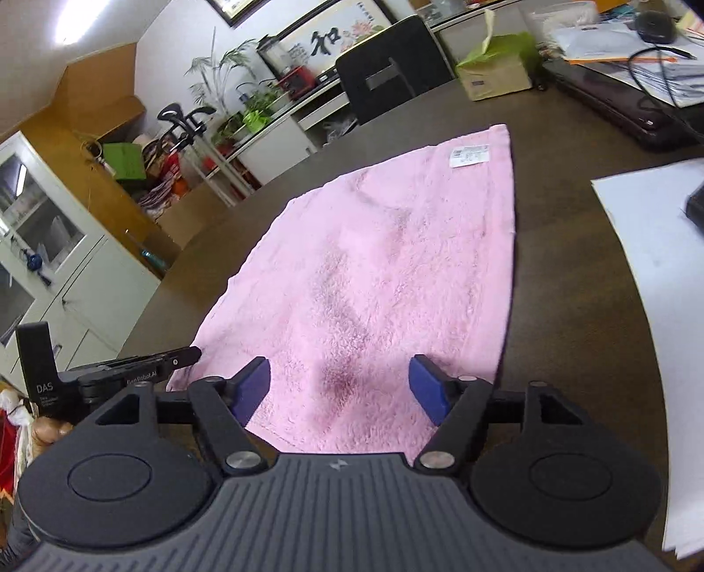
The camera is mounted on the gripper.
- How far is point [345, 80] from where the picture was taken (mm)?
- 1090 millimeters
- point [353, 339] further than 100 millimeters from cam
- yes
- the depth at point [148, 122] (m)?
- 2.133 meters
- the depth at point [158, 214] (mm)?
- 1998 millimeters
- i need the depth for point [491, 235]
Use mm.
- 187 millimeters
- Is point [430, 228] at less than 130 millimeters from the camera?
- no
